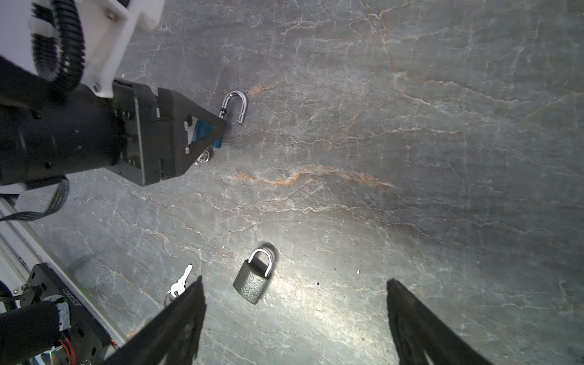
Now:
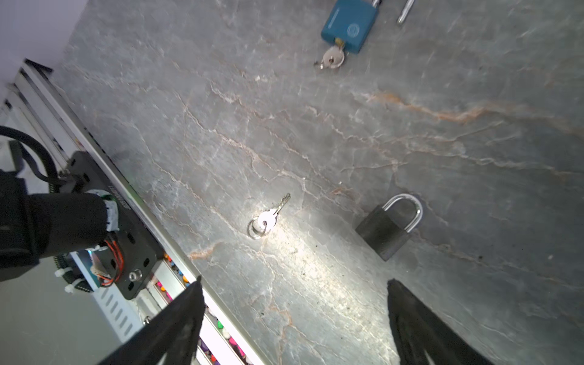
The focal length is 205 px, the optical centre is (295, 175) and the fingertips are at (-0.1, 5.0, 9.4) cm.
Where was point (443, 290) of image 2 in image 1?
[300, 317]
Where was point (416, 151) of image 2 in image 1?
[266, 212]
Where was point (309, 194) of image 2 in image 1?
[204, 261]
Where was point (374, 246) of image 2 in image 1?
[244, 294]
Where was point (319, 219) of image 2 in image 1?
[214, 280]
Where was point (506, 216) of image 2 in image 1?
[327, 247]
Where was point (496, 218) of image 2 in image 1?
[321, 251]
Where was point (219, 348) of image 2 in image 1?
out of view
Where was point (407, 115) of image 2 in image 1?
[256, 187]
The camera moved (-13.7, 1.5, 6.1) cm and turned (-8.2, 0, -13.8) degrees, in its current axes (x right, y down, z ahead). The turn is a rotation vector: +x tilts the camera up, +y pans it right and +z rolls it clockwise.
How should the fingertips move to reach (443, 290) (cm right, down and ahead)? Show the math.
In image 1: (300, 317)
Lens distortion: small
Corrected for the turn = (300, 317) rotated by (8.2, 0, 13.8) degrees = (272, 275)
Parallax in x = 272 - 443 = -171 px
Pixels from centre = 272 - 295 = -23 px
Depth = (focal length * move right - pixels from centre * move ahead) / parallax = (205 * (-13.7) - (-23) * 6.1) / (-171) = (-2808.5 - (-140.3)) / (-171) = -2668.2 / (-171) = 15.6 cm
Right of the camera ~ 11.2 cm
Down from the camera ~ 8.2 cm
Offset = (right, down, depth) - fingertips = (11.2, 8.2, 15.6) - (-0.1, 5.0, 9.4) = (11.3, 3.2, 6.2) cm
Between the fingers? no
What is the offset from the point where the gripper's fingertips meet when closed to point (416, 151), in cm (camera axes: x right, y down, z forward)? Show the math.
In image 1: (266, 212)
Lens distortion: small
Corrected for the turn = (266, 212) rotated by (8.2, 0, 13.8) degrees = (262, 175)
Parallax in x = 262 - 416 = -154 px
Pixels from centre = 262 - 295 = -33 px
Depth = (focal length * move right - pixels from centre * move ahead) / parallax = (205 * (-13.7) - (-33) * 6.1) / (-154) = (-2808.5 - (-201.3)) / (-154) = -2607.2 / (-154) = 16.9 cm
Right of the camera ~ 10.0 cm
Down from the camera ~ -1.8 cm
Offset = (right, down, depth) - fingertips = (10.0, -1.8, 16.9) - (-0.1, 5.0, 9.4) = (10.1, -6.8, 7.5) cm
Between the fingers? no
